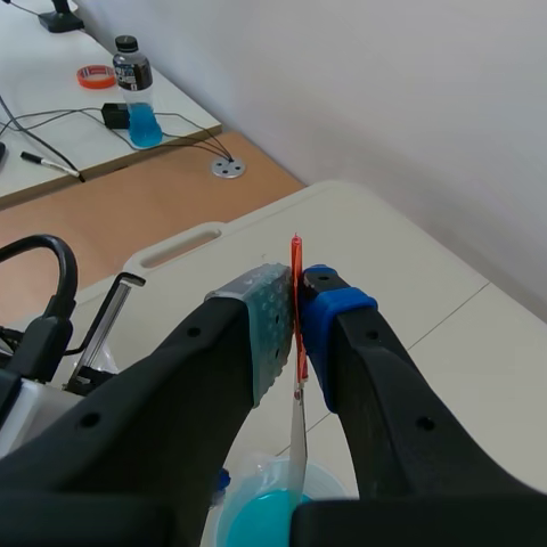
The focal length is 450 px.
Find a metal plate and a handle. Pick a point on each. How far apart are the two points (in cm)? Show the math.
Metal plate: pixel (222, 168), depth ≈ 99.0 cm
Handle: pixel (197, 236), depth ≈ 56.0 cm
Difference in the image plane ≈ 20.3 cm
Depth difference = 99.0 - 56.0 = 43.0 cm
Distance = √(difference in the image plane² + depth difference²) = √(20.3² + 43.0²) = 47.6 cm
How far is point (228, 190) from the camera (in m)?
0.944
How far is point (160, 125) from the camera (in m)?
1.009
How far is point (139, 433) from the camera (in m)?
0.066
